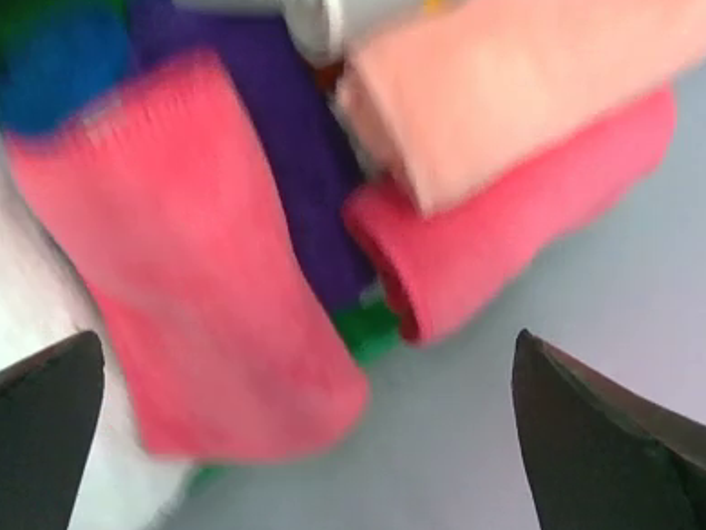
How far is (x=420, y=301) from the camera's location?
0.925 ft

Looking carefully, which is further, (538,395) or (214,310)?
(214,310)

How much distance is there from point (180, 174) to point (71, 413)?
0.101 meters

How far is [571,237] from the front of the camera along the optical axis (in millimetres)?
428

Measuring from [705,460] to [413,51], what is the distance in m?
0.189

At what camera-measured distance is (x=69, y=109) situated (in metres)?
0.244

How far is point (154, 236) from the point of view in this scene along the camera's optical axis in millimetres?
219

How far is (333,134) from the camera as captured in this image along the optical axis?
0.303m

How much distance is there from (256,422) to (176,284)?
0.067 meters

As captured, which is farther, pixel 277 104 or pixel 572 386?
pixel 277 104

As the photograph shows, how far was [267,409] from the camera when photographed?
26.3 centimetres

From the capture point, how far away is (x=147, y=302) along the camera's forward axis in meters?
0.239

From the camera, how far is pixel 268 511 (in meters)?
0.371

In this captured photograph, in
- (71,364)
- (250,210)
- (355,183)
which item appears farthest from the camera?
(355,183)

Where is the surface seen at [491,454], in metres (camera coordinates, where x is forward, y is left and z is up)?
(0.341, -0.066, -0.090)

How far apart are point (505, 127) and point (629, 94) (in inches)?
2.36

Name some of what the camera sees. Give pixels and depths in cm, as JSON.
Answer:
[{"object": "salmon towel", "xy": [533, 58], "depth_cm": 25.6}, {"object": "crimson towel", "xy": [189, 266], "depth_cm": 22.7}, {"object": "pink-red towel", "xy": [515, 221], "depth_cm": 29.3}]

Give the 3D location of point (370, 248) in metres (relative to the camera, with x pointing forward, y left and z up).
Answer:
(0.301, -0.007, 0.007)
